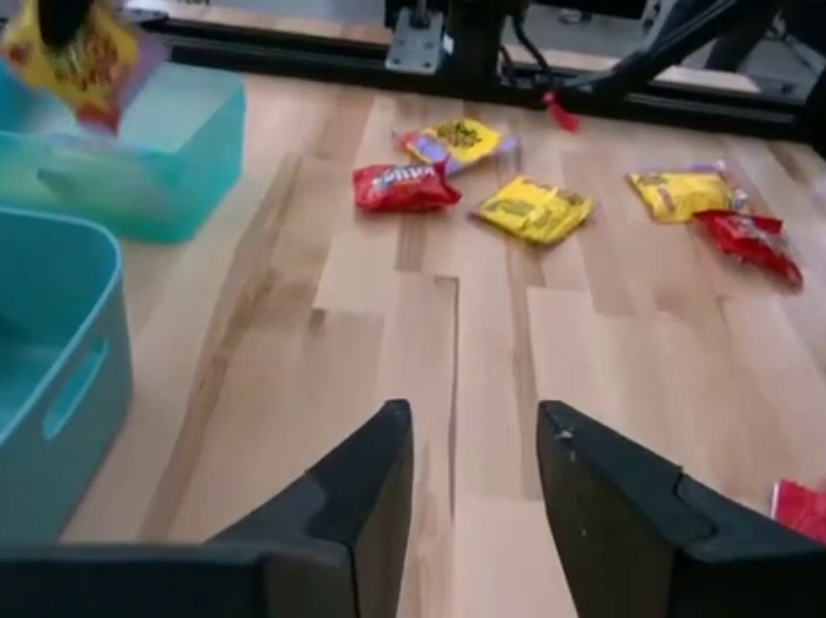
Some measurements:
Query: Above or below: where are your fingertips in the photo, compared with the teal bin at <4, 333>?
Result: In the photo, the fingertips are below the teal bin at <4, 333>.
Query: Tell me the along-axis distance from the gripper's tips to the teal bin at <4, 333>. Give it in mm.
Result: Around 169 millimetres forward.
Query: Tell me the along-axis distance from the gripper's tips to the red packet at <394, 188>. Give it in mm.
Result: Around 327 millimetres forward.
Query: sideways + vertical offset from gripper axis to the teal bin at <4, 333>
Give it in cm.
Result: Move the gripper 22.1 centimetres to the left and 4.6 centimetres down.
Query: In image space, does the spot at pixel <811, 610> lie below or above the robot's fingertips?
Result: In the image, the spot at pixel <811, 610> is below the robot's fingertips.
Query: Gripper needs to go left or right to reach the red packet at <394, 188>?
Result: left
